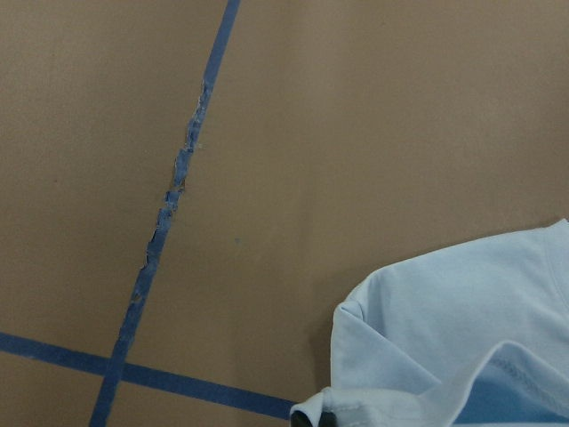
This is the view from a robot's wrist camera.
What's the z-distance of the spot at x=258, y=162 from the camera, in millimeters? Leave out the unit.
286

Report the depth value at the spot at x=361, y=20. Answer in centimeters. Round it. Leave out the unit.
33

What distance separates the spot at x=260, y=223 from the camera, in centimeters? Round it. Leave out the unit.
27

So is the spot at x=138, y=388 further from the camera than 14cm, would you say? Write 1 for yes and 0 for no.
1

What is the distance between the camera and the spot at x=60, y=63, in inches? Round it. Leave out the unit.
12

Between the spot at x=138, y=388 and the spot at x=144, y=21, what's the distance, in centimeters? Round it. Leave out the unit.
27

